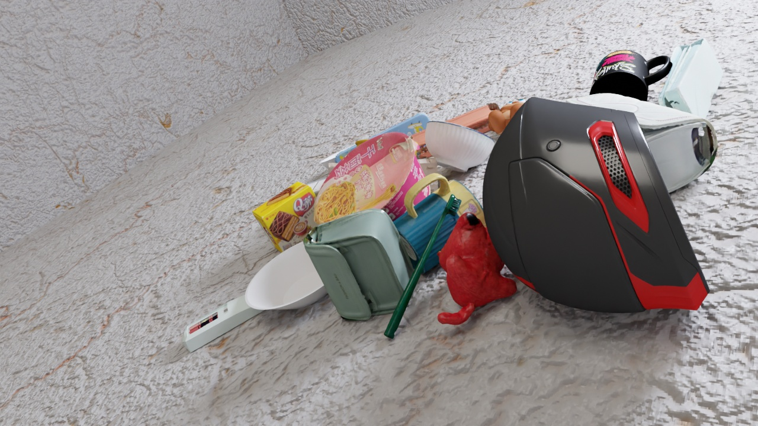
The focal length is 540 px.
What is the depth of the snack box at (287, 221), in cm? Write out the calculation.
Endpoints: (262, 227), (315, 193)
True span ≈ 11.2 cm
Span in pixels = √((315 − 262)² + (227 − 193)²) = 63 px
Distance = focal length × true span ÷ span in pixels = 540 × 11.2 ÷ 63 = 96.0 cm
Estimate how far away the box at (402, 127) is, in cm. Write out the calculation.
Endpoints: (335, 163), (428, 117)
True span ≈ 21.2 cm
Span in pixels = √((428 − 335)² + (163 − 117)²) = 104 px
Distance = focal length × true span ÷ span in pixels = 540 × 21.2 ÷ 104 = 110.1 cm
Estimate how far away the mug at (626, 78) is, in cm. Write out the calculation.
Endpoints: (596, 67), (666, 75)
True span ≈ 10.9 cm
Span in pixels = √((666 − 596)² + (75 − 67)²) = 70 px
Distance = focal length × true span ÷ span in pixels = 540 × 10.9 ÷ 70 = 84.1 cm
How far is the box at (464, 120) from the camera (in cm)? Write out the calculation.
Endpoints: (415, 142), (491, 110)
True span ≈ 15.9 cm
Span in pixels = √((491 − 415)² + (142 − 110)²) = 82 px
Distance = focal length × true span ÷ span in pixels = 540 × 15.9 ÷ 82 = 104.7 cm
